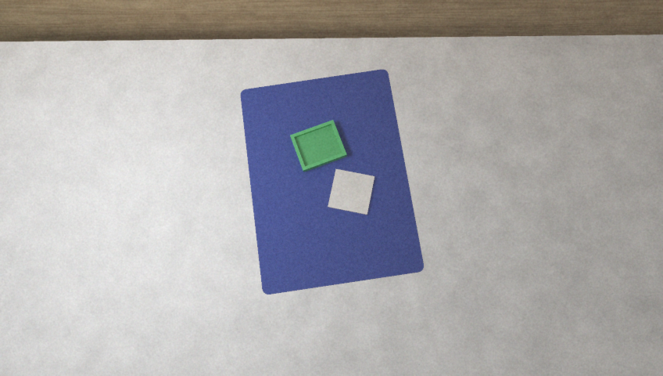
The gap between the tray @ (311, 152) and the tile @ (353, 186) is 1.8 cm.
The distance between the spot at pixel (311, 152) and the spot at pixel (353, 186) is 11.2 cm.
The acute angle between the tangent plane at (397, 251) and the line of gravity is 90 deg.
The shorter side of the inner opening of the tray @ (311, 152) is 6.7 cm.
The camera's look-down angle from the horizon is 76 deg.
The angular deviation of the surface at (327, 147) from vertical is 90 deg.
